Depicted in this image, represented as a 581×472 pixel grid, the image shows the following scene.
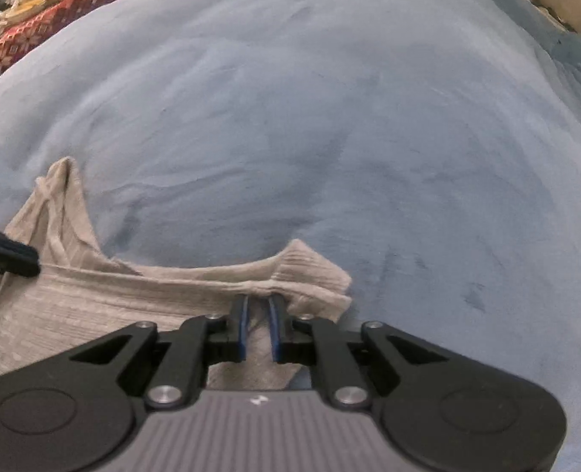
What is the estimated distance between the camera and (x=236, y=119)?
0.812 feet

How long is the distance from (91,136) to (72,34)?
0.365m

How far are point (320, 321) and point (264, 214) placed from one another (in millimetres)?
108

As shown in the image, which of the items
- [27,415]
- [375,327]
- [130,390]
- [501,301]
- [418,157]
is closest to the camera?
[27,415]

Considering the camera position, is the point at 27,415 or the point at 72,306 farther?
the point at 72,306

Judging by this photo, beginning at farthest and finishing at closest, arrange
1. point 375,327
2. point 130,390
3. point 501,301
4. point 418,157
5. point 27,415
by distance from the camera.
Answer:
point 418,157 > point 501,301 > point 375,327 > point 130,390 > point 27,415

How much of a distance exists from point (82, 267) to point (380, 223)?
19.0 centimetres

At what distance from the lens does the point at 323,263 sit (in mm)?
152

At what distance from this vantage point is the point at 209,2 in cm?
42.4

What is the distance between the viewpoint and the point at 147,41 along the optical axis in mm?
346

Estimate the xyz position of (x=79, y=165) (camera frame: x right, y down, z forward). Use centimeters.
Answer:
(-18.2, -6.1, 22.7)

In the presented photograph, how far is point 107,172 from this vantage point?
222 millimetres

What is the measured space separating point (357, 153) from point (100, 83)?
0.989ft

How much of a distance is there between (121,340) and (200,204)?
0.140 metres

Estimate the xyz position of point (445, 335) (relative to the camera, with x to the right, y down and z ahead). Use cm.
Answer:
(8.2, 5.2, 14.8)

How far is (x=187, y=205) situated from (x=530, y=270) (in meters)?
0.228

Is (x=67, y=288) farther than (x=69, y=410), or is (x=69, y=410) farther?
(x=67, y=288)

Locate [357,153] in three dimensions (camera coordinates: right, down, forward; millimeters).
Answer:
(49, -59, 221)

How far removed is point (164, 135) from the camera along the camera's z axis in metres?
0.242

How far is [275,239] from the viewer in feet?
0.616

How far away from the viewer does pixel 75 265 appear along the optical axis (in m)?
0.175

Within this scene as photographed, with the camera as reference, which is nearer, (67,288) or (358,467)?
(358,467)

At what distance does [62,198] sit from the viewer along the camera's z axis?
0.209 meters
